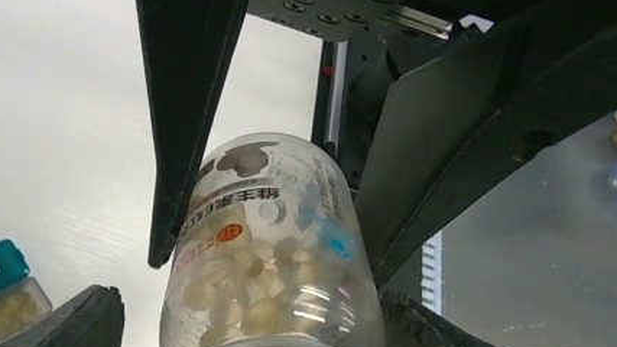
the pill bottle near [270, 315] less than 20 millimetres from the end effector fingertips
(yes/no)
no
